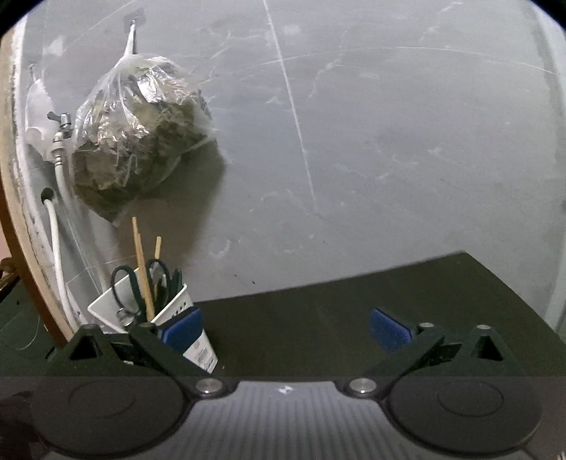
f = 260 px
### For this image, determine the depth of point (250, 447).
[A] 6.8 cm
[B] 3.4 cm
[B] 3.4 cm

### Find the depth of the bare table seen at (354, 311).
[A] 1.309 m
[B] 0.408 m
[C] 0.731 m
[B] 0.408 m

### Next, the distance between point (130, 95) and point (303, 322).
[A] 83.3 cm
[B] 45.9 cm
[B] 45.9 cm

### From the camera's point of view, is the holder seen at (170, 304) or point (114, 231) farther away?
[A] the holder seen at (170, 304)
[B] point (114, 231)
[B] point (114, 231)

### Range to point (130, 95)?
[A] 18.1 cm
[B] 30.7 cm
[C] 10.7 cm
[B] 30.7 cm

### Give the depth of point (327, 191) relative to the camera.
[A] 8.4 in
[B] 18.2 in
[B] 18.2 in

